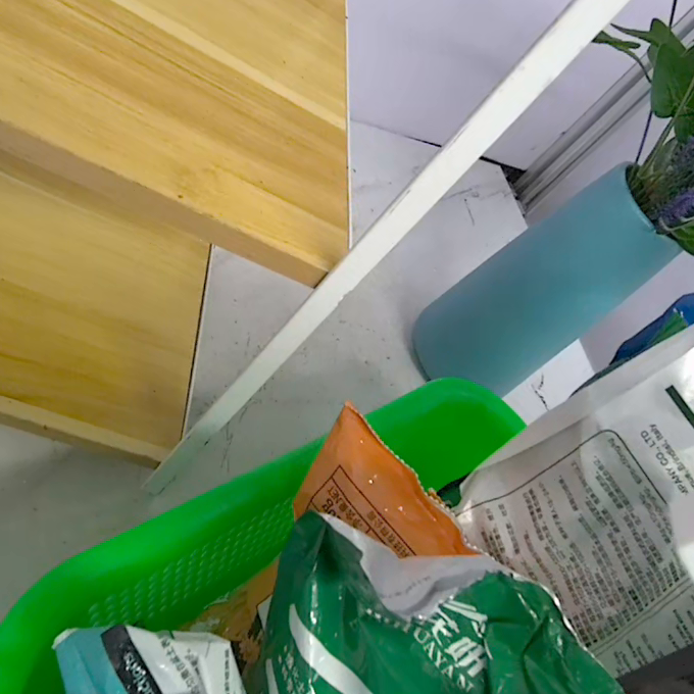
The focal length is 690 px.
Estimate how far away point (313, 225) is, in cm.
27.1
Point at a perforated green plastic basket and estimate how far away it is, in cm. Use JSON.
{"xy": [189, 555], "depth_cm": 31.2}
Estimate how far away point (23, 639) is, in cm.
24.8
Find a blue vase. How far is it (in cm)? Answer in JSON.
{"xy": [569, 270], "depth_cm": 49.3}
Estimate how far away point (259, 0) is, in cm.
33.2
